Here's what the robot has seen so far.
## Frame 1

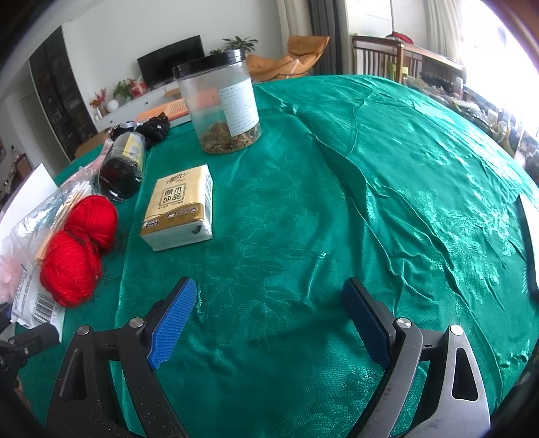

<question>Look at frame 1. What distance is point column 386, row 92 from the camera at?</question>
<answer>35.5 centimeters</answer>
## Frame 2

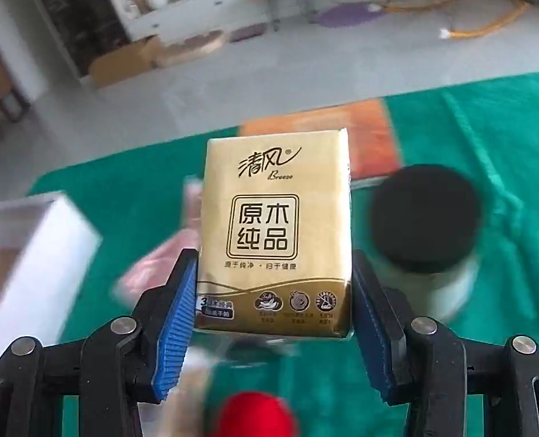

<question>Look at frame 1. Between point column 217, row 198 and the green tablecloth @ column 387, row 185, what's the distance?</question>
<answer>15.4 centimeters</answer>
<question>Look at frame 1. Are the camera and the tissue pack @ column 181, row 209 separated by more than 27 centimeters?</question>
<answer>no</answer>
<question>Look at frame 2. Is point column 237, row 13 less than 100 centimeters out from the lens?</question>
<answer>no</answer>
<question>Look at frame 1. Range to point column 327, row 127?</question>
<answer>23.6 centimeters</answer>
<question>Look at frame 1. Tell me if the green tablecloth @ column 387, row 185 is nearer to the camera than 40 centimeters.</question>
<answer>yes</answer>
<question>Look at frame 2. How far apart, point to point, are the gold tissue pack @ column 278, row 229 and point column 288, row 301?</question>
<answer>2.3 centimeters</answer>
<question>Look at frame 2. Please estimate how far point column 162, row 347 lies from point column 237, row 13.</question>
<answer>282.8 centimeters</answer>
